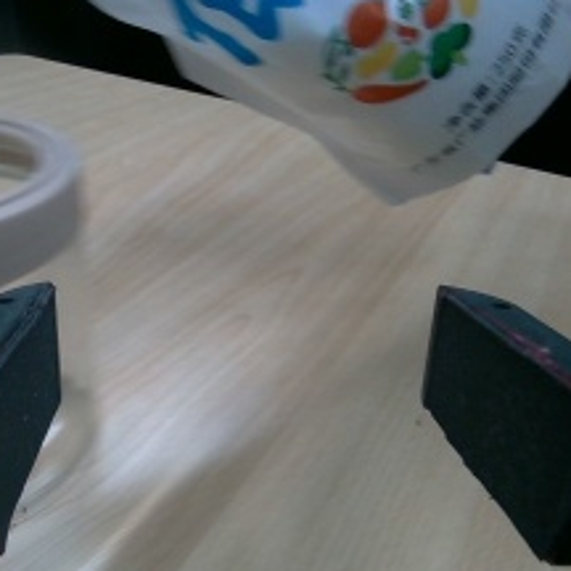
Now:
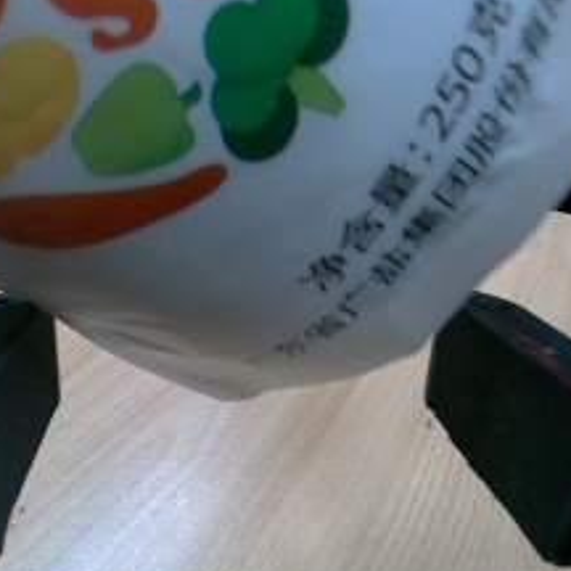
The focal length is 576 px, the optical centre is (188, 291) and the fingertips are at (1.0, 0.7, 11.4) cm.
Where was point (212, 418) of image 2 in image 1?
[284, 298]
